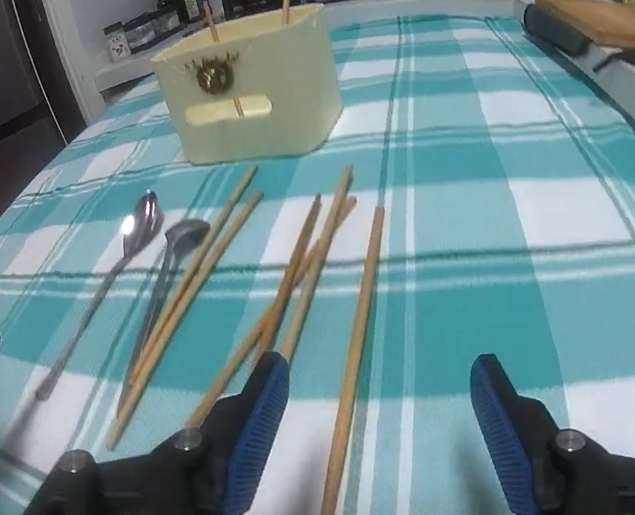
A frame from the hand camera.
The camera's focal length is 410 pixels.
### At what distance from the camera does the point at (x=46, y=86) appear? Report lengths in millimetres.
837 mm

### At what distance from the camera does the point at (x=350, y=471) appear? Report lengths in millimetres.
159 mm

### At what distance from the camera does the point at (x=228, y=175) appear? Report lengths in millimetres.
378 mm

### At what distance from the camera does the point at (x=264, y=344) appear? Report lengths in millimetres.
215 mm

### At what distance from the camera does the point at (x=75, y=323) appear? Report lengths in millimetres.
275 mm

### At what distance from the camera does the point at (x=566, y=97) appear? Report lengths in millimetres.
368 mm

